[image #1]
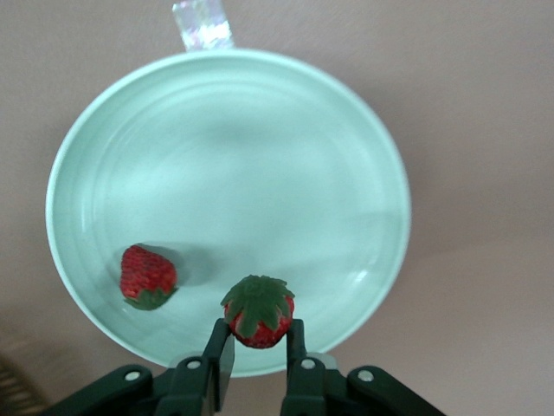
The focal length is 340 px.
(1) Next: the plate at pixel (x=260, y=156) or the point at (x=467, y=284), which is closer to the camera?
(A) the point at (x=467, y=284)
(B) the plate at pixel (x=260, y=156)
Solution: B
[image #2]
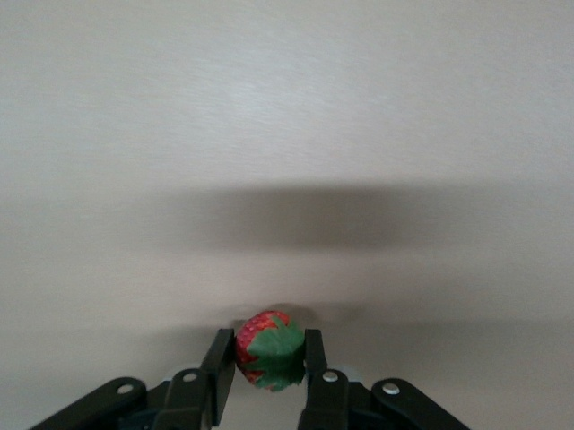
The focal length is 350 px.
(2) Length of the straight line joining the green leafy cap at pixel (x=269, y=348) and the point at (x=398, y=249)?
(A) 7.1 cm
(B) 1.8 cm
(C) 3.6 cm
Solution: A
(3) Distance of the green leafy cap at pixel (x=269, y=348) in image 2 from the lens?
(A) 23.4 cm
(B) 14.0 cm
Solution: B
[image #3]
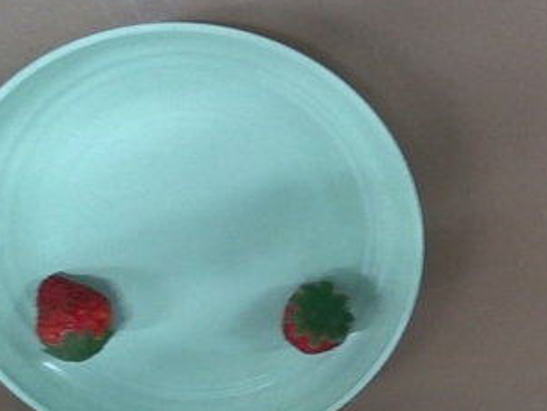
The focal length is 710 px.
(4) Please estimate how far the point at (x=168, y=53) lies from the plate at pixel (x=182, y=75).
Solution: 1.2 cm
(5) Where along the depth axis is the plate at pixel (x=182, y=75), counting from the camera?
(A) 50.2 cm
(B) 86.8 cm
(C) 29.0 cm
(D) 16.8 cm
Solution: C
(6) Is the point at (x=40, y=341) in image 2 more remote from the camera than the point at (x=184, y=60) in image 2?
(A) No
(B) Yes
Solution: B
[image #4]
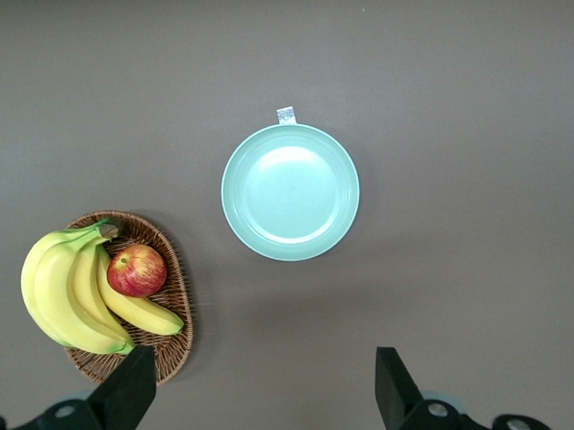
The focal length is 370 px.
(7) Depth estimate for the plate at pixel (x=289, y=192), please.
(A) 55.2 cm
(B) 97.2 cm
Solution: A
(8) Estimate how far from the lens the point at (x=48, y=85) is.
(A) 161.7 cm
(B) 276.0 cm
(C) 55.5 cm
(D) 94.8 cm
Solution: C
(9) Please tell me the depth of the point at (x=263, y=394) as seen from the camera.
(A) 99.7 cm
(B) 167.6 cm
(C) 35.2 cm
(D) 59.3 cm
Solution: D
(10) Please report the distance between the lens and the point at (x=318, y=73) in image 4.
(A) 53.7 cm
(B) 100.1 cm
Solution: A
